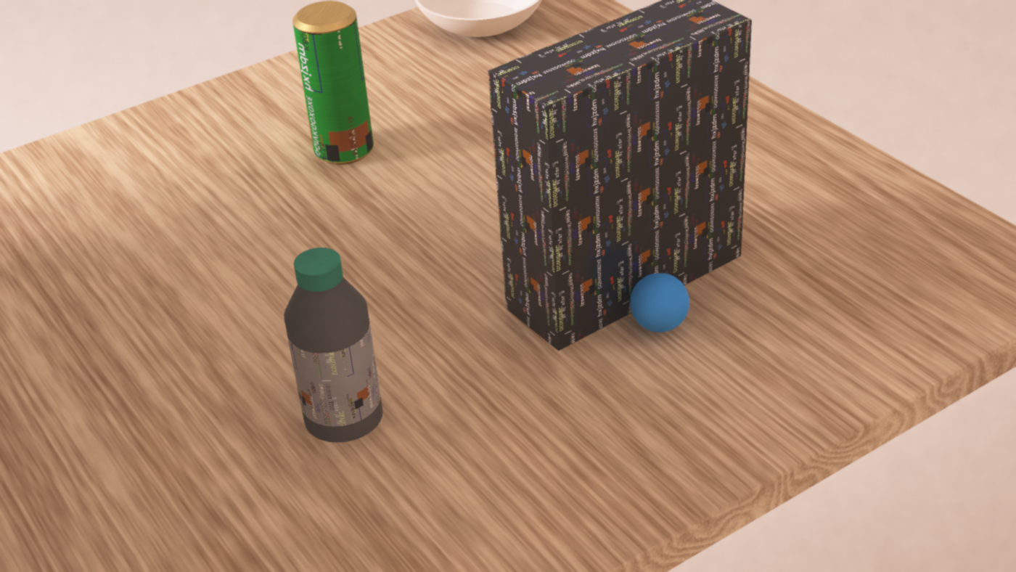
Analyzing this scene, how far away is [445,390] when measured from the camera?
1.03 m

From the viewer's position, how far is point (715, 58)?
100.4cm

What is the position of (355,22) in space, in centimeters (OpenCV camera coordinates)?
(-12.6, -21.8, 120.9)

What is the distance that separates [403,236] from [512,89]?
0.840 ft

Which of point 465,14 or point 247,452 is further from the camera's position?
point 465,14

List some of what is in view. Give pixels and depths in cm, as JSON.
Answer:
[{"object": "box", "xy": [620, 162], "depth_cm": 99.6}, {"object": "can", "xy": [334, 81], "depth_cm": 121.8}]

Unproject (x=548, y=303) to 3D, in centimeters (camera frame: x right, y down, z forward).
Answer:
(2.9, 1.3, 103.6)

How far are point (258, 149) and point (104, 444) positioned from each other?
38.0 centimetres

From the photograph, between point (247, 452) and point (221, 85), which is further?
point (221, 85)

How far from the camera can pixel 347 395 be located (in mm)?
967

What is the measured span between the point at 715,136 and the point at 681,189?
4.5 cm

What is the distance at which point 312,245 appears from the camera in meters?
1.18

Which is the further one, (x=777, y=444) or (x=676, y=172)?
(x=676, y=172)

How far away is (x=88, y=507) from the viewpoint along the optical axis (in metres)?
0.95

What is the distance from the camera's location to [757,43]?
2915 millimetres

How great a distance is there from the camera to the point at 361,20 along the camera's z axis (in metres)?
3.10

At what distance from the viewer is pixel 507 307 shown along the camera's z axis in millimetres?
1092

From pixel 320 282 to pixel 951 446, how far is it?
1299mm
